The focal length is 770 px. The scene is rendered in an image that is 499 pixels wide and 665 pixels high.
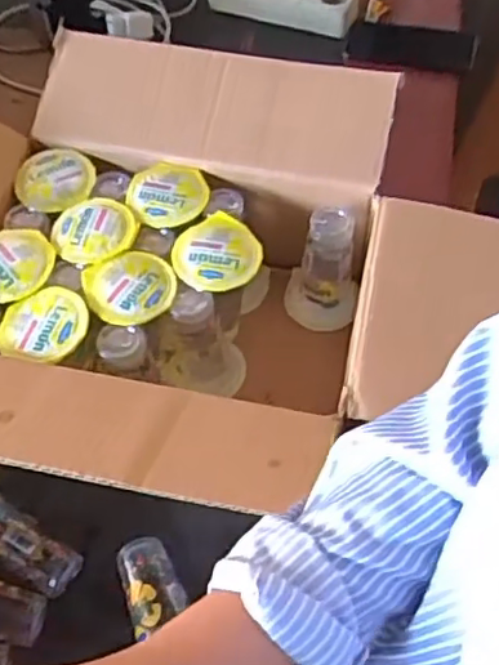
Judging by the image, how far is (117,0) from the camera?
110.5 centimetres

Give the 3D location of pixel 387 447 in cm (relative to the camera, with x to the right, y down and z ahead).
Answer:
(7.1, 5.9, 38.8)

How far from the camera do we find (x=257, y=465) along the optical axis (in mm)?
509

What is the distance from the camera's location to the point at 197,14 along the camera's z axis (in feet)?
3.568

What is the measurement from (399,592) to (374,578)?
0.017 meters

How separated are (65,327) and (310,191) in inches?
10.34

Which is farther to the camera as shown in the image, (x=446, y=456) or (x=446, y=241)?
(x=446, y=241)

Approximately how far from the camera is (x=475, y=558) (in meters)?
0.347

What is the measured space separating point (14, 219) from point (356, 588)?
0.476 metres

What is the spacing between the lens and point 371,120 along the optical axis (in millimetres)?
713

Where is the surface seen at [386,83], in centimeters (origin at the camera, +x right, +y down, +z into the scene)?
(12.8, -23.1, 72.4)

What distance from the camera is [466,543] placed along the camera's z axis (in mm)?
353

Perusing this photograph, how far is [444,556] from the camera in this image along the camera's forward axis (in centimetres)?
36.0

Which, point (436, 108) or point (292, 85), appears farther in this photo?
point (436, 108)

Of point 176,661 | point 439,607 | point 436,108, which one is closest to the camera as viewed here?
point 176,661

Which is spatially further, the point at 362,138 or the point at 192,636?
the point at 362,138

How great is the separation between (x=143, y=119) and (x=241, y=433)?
450 mm

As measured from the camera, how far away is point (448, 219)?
698 mm

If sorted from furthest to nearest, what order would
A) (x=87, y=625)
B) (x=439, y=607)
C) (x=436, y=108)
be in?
(x=436, y=108) > (x=87, y=625) > (x=439, y=607)

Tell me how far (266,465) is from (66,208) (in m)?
0.332

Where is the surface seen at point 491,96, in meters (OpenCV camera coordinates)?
(0.359, -0.349, 1.143)

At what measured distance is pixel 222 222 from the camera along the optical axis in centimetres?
69.1

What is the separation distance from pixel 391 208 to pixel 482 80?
1.806ft
